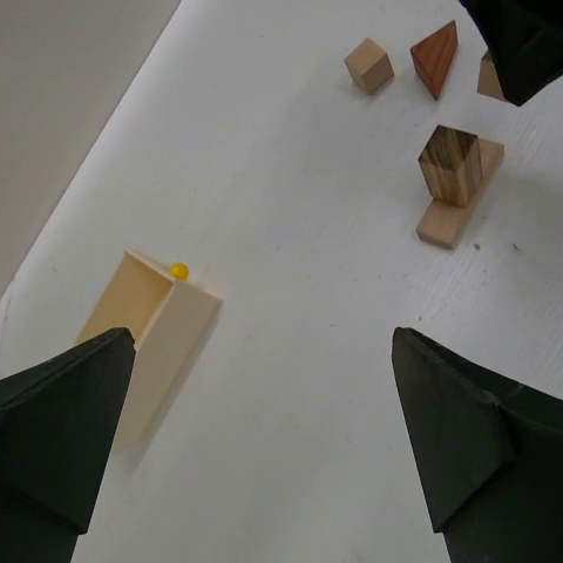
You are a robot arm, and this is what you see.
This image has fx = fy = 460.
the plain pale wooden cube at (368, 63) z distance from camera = 41 cm.
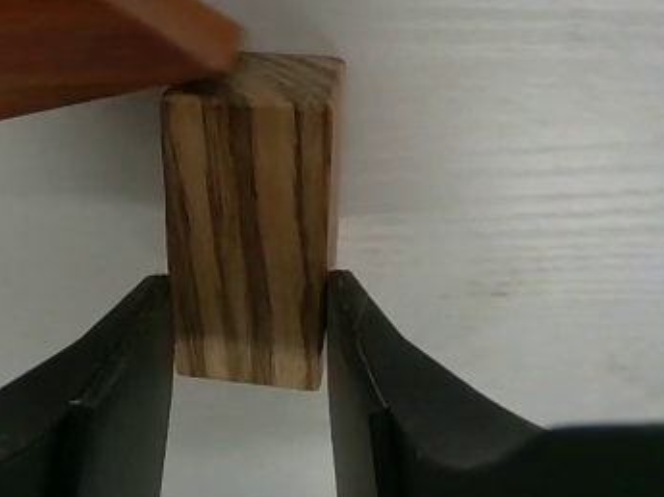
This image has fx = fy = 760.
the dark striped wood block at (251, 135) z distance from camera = 13 cm.
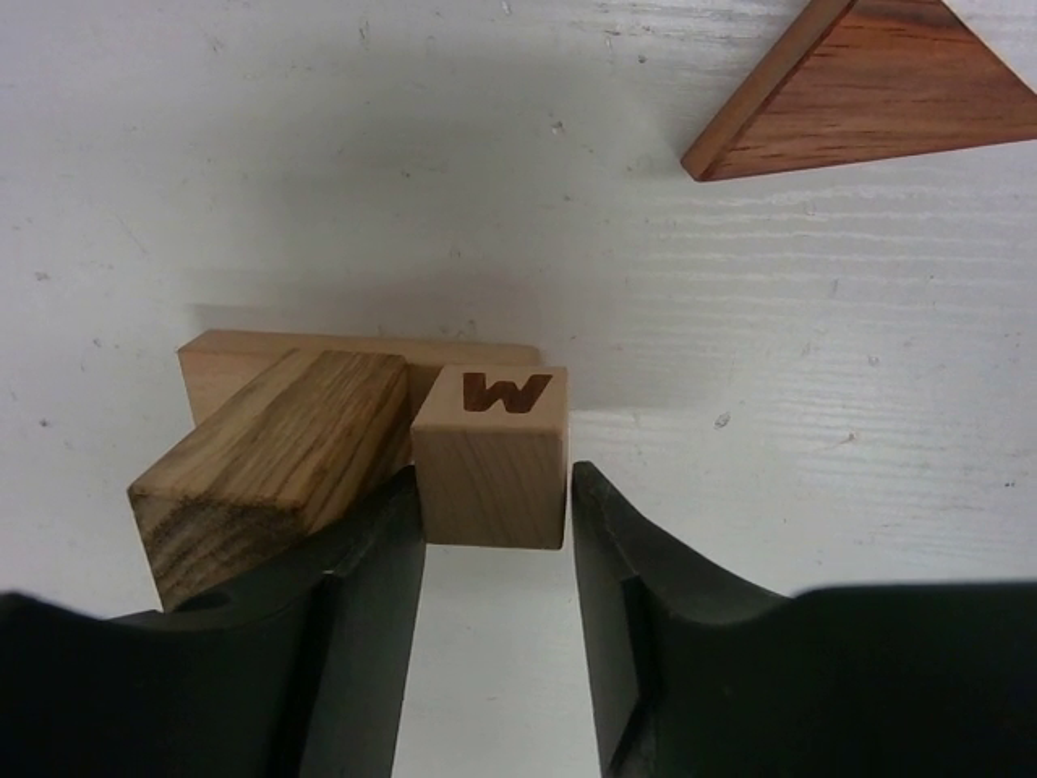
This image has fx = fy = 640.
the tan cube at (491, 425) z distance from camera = 12 cm.
